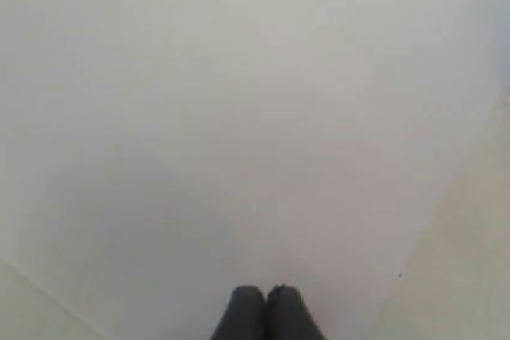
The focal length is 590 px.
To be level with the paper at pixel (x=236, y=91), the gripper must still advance 4.2 cm.
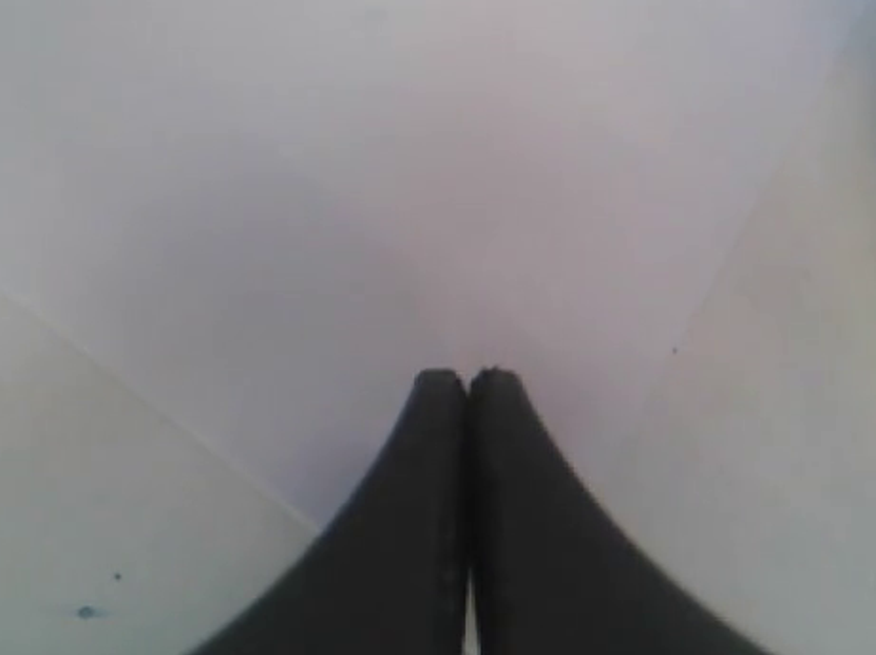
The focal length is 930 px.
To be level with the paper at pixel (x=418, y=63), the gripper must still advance 4.2 cm.
